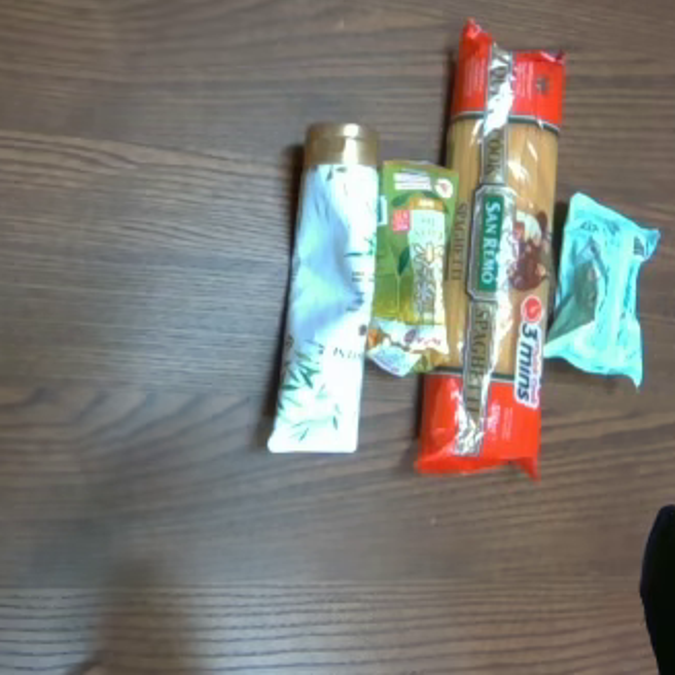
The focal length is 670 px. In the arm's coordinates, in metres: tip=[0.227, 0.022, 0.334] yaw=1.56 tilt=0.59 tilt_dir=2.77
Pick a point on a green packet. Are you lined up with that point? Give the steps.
Green packet: pixel (416, 192)
Spot straight below the gripper: (153, 407)
Gap right in the picture ≈ 0.161 m
Gap up in the picture ≈ 0.141 m
Picture right, in the arm's axes = (cos(yaw), sin(yaw)) = (cos(1.56), sin(1.56)) = (0.011, 1.000)
Picture up, in the arm's axes = (-sin(yaw), cos(yaw)) = (-1.000, 0.011)
Move = gap right · picture right + gap up · picture up = 0.161 · (0.011, 1.000) + 0.141 · (-1.000, 0.011) = (-0.139, 0.163) m
Target = tip + move = (0.227, 0.022) + (-0.139, 0.163) = (0.088, 0.185) m
Distance to move = √((-0.139)² + 0.163²) = 0.214 m
Lined up (within 0.02 m)? 0.214 ≥ 0.02, so no
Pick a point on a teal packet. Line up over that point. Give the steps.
Teal packet: pixel (595, 338)
Spot straight below the gripper: (153, 407)
Gap right in the picture ≈ 0.301 m
Gap up in the picture ≈ 0.049 m
Picture right, in the arm's axes = (cos(yaw), sin(yaw)) = (cos(1.56), sin(1.56)) = (0.011, 1.000)
Picture up, in the arm's axes = (-sin(yaw), cos(yaw)) = (-1.000, 0.011)
Move = gap right · picture right + gap up · picture up = 0.301 · (0.011, 1.000) + 0.049 · (-1.000, 0.011) = (-0.046, 0.302) m
Target = tip + move = (0.227, 0.022) + (-0.046, 0.302) = (0.181, 0.324) m
Distance to move = √((-0.046)² + 0.302²) = 0.305 m
Lined up before moving (within 0.02 m)? 0.305 ≥ 0.02, so no
